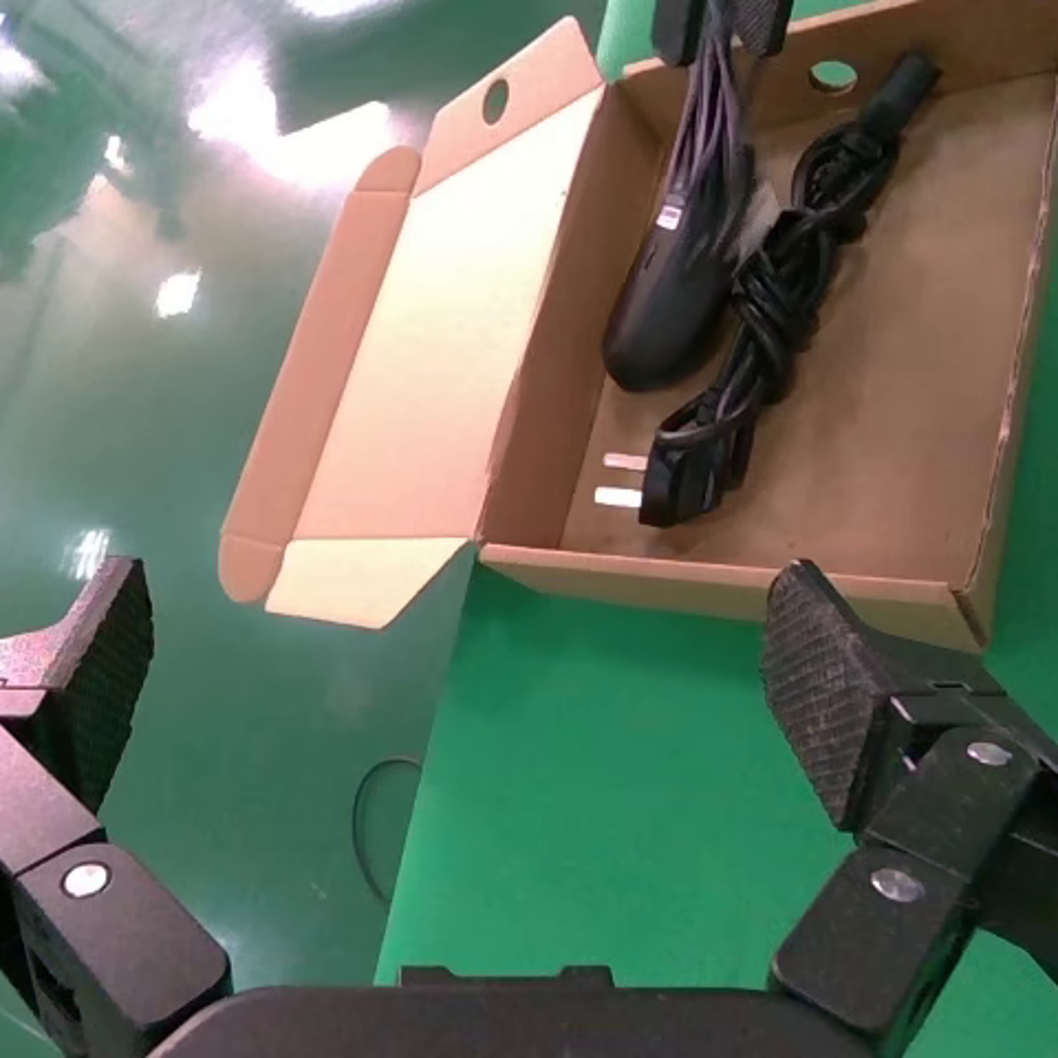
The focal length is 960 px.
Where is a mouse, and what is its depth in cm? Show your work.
Position in the image: (668, 316)
Opposite edges: (648, 389), (733, 72)
Size in pixels = sqrt((733 - 648)**2 + (389 - 72)**2) = 328 px
Physical size ~ 12.2 cm
Distance = focal length * physical size / size in pixels = 960 * 12.2 / 328 = 35.7 cm
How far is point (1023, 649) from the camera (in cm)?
30.5
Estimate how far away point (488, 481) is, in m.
0.401
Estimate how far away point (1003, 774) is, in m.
0.102
